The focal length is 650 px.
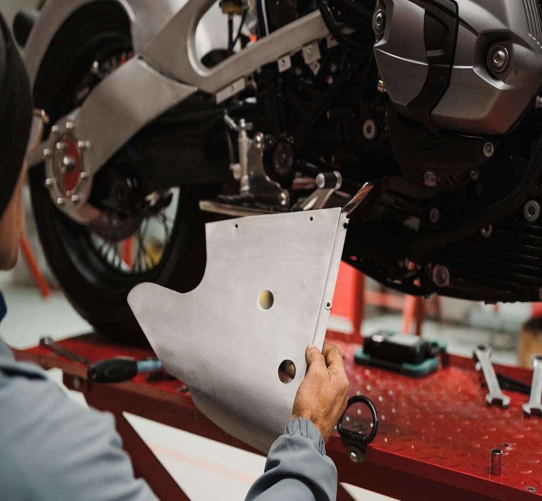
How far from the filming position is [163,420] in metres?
1.46

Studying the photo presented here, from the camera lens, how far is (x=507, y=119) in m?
1.05

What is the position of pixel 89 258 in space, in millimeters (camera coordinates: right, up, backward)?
(-560, -26, -2009)

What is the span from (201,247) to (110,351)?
41cm

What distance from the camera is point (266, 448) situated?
1141mm

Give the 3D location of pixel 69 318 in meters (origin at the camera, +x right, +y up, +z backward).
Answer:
(-1.41, -0.47, -4.55)

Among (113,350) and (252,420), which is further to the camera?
(113,350)

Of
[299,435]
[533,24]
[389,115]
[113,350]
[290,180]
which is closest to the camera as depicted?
[299,435]

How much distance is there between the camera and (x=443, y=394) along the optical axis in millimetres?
1436

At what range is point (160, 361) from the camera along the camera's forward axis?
59.8 inches

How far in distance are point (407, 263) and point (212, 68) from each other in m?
0.66

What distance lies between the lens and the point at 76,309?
1.95 meters

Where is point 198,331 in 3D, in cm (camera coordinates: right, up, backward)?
(-14, -16, -124)

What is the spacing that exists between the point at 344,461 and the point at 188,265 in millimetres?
694

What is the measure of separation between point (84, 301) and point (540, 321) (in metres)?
1.85

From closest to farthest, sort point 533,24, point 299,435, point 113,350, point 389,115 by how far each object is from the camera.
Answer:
point 299,435 → point 533,24 → point 389,115 → point 113,350

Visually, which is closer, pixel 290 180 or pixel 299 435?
pixel 299 435

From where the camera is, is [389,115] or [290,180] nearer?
[389,115]

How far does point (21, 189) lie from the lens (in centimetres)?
67

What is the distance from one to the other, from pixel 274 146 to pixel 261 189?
10 centimetres

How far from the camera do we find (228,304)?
1208 mm

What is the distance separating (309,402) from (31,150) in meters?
1.38

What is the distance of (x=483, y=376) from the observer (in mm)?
1523
